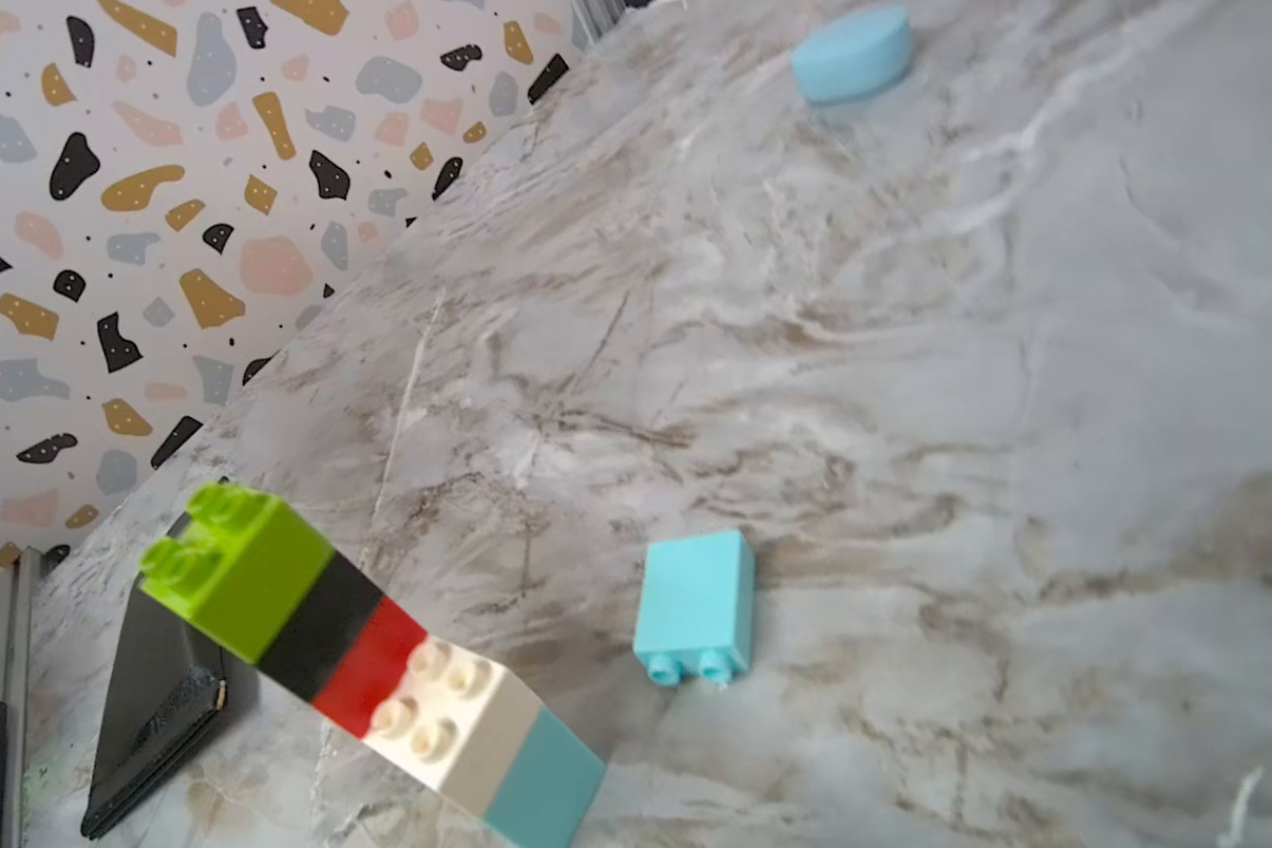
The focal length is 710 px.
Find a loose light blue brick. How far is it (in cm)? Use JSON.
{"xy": [696, 603], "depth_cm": 21.3}
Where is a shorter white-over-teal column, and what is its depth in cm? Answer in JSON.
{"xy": [471, 730], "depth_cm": 17.1}
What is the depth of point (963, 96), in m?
0.32
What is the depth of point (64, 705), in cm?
41.1
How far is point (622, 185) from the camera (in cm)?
44.7
